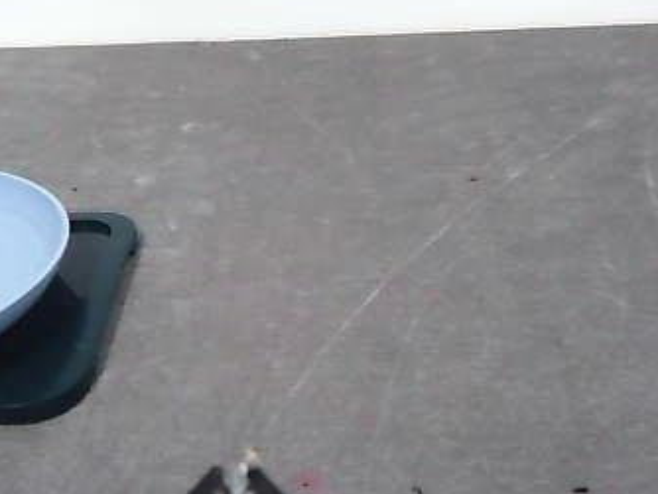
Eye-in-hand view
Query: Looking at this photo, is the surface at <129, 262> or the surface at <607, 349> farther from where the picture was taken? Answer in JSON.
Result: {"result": "surface at <129, 262>"}
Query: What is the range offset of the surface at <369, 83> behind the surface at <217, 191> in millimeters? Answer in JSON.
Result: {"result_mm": 157}
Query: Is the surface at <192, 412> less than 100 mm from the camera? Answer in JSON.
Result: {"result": false}
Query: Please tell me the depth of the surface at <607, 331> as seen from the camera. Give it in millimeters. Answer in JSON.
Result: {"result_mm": 379}
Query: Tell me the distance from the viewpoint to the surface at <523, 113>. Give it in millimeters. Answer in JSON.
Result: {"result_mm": 601}
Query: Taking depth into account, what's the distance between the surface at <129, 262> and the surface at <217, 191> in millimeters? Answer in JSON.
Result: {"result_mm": 89}
